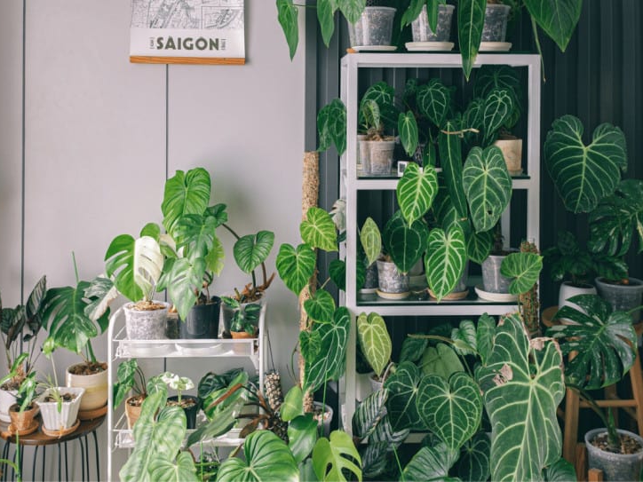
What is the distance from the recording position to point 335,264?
272 cm

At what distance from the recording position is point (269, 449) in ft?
6.64

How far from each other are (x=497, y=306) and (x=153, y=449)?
1.28 m

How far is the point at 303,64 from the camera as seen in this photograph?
294 centimetres

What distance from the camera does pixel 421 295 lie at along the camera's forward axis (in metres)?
2.67

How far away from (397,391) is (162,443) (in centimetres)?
83

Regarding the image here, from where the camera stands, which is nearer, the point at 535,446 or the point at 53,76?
the point at 535,446

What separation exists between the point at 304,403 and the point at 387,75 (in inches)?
53.8

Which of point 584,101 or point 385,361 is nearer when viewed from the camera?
point 385,361

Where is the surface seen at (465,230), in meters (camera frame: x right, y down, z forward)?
(0.51, -0.04, 2.54)

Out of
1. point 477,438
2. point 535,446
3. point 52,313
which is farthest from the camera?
point 52,313

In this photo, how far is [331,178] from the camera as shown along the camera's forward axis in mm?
2973

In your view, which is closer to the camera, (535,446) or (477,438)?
(535,446)

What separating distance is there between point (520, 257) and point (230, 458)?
1150 mm

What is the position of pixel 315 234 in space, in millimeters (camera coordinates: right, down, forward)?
(-21, -23, 2617)

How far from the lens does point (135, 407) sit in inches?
107

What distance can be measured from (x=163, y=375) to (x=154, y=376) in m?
0.24

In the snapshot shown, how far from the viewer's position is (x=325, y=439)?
224 cm

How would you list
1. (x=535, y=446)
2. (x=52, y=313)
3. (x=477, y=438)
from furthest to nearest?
(x=52, y=313), (x=477, y=438), (x=535, y=446)

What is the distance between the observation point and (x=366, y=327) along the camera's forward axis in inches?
99.2

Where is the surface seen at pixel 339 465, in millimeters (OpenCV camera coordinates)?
(56, 687, 2188)

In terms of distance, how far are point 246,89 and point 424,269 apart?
103 cm

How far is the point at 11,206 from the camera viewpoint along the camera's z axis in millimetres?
2911
